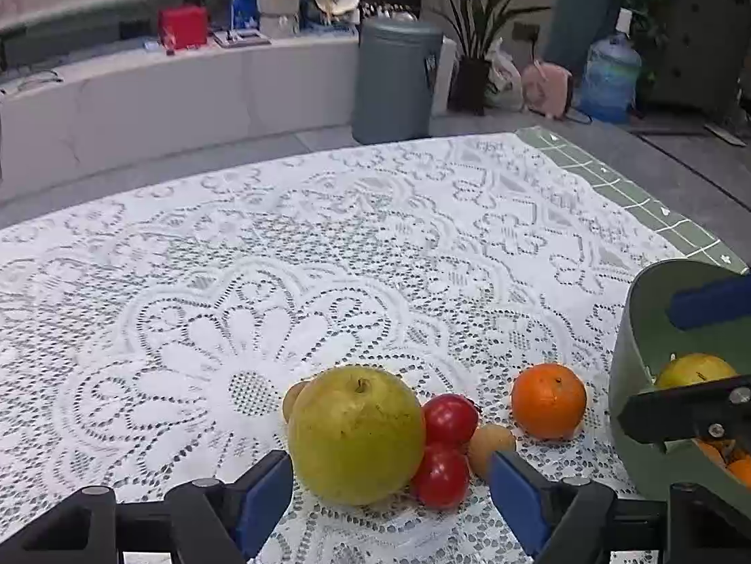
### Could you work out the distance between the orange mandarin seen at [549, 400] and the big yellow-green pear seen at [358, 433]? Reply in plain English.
My estimate is 0.117 m.

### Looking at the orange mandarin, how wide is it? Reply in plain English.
I'd say 0.043 m.

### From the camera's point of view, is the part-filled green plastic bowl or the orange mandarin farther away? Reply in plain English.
The orange mandarin is deeper.

